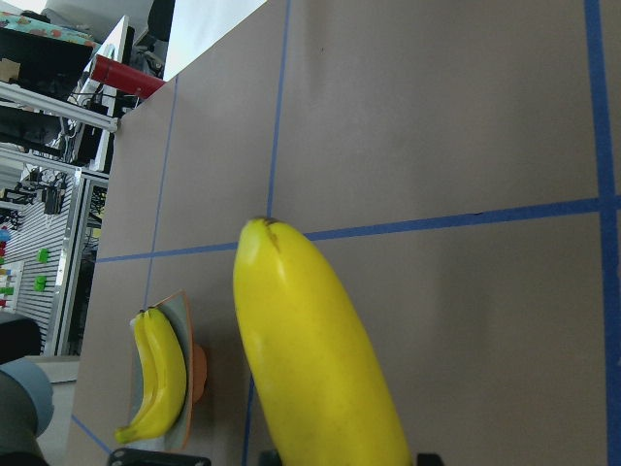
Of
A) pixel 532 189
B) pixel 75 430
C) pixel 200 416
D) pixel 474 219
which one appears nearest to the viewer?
pixel 532 189

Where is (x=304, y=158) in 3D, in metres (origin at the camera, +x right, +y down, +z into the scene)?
(-0.008, -0.092, 0.568)

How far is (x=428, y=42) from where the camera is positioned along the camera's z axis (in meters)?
0.445

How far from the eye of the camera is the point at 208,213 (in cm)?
74.6

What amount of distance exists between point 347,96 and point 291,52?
16.1 cm

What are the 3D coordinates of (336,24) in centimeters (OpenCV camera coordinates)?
(3.2, -26.1, 56.6)

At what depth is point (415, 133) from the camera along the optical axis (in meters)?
0.437

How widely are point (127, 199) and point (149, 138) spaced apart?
163 mm

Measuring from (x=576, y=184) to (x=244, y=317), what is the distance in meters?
0.276

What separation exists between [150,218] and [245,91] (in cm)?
38.0

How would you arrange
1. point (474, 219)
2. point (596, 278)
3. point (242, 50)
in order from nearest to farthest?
point (596, 278), point (474, 219), point (242, 50)

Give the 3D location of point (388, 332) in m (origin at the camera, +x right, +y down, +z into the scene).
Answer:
(0.073, 0.095, 0.421)

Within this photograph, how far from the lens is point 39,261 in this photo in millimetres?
1942

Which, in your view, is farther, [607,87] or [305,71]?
[305,71]

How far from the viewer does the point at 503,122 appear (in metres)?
0.369

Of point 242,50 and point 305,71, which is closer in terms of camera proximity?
point 305,71

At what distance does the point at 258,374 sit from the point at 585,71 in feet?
1.070

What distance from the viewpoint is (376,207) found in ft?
1.507

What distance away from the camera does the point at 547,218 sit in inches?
12.94

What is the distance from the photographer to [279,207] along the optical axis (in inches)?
23.24

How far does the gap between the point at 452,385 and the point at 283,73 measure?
47.4 cm

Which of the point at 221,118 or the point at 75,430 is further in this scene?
the point at 75,430

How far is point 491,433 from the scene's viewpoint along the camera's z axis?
1.092 ft
